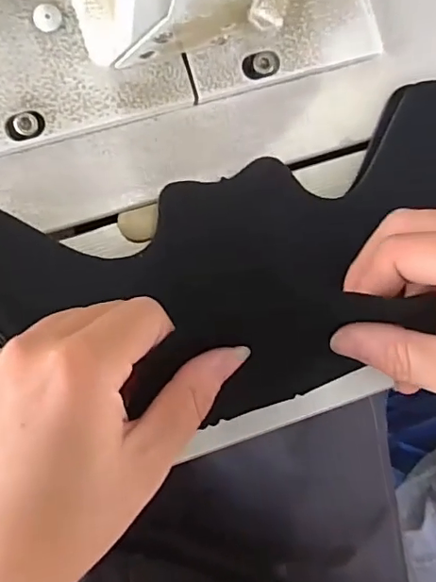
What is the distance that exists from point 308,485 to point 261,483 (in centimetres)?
3.3

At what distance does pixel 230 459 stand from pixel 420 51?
0.968 ft

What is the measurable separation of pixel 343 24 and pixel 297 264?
12.2cm

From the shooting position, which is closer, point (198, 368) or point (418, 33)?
point (198, 368)

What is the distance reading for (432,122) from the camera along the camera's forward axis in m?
0.253

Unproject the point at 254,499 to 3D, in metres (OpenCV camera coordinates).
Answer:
(0.026, 0.151, 0.387)

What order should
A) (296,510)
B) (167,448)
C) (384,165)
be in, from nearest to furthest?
(167,448), (384,165), (296,510)

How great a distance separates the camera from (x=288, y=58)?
24.7 cm

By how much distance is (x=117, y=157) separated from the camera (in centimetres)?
24.3

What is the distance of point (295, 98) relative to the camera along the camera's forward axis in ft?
0.846

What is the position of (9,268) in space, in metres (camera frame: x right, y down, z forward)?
(-0.090, -0.010, 0.223)

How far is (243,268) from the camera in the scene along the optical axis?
234 mm

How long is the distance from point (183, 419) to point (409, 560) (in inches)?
18.85

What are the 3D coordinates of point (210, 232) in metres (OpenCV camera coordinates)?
(-0.003, -0.026, 0.235)

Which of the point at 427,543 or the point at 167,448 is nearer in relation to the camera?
the point at 167,448

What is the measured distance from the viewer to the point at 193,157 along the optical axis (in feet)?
0.819

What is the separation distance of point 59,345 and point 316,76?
0.183 meters

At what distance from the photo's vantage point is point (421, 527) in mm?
540

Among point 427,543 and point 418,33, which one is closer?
point 418,33

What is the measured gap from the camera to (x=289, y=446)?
384mm

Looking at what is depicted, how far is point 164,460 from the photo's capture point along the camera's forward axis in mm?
185

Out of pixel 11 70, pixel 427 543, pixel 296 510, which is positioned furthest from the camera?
pixel 427 543

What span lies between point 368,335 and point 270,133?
11.3cm
